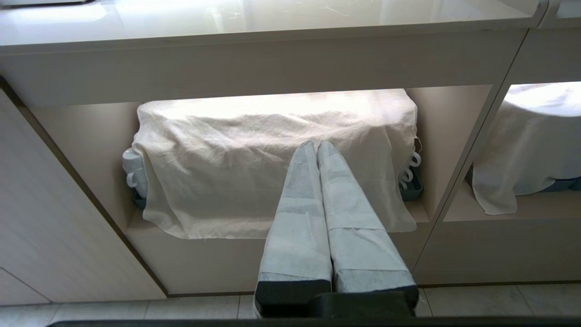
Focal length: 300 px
Input: Is the spot at pixel (77, 81) or the spot at pixel (396, 144) the nearer one? Answer in JSON.
Output: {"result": "spot at pixel (77, 81)"}
Input: Taking the spot at pixel (476, 176) as the closer one, how much farther is the spot at pixel (231, 306)? In centimetres, please. Answer in JSON.
Output: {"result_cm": 20.6}
Input: Identify whichever of the spot at pixel (485, 172) and the spot at pixel (230, 56) lies farther from the camera. Answer in JSON.
Output: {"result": "spot at pixel (485, 172)"}
Input: How far is the spot at pixel (231, 306) to the spot at pixel (485, 172)? In centimetres, please. Answer in JSON.
Output: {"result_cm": 91.2}
Input: Determine the distance from the spot at pixel (476, 176) to the spot at pixel (230, 56). In centimetres, please. Answer in JSON.
Output: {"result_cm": 74.2}
Input: I want to know how far the spot at pixel (501, 283) is from the camera. In centimetres, please. Answer in JSON.
Output: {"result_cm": 104.8}
